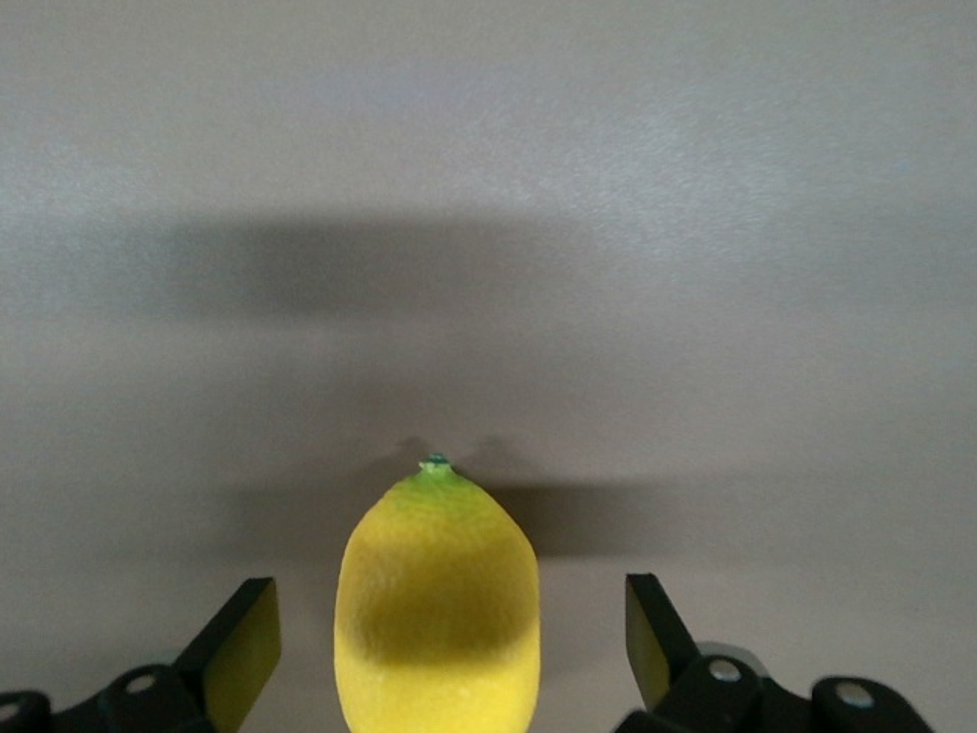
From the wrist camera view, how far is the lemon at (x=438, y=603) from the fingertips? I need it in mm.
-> 17 mm.
